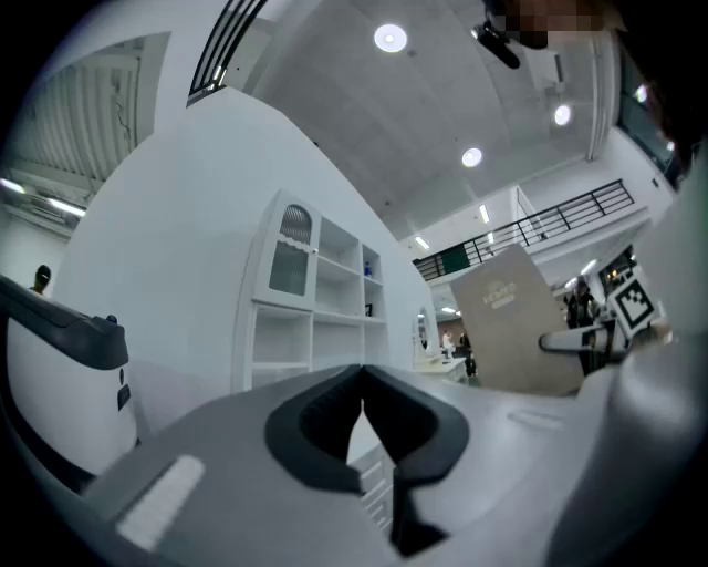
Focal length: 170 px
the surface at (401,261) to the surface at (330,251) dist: 142 cm
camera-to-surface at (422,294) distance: 273 cm
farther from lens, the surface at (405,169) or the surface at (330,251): the surface at (405,169)
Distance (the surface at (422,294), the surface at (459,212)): 427 cm
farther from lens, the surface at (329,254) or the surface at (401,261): the surface at (401,261)
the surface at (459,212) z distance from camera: 500 cm
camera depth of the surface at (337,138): 345 cm
